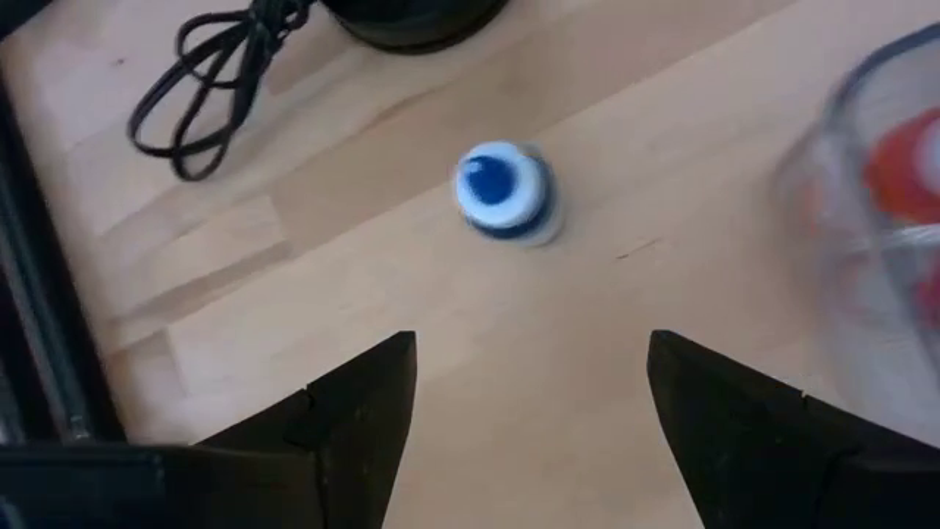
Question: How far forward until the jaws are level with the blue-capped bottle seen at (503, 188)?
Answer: about 5.3 centimetres

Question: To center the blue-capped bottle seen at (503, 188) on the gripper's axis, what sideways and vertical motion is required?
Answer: 0.1 centimetres to the left, 2.8 centimetres up

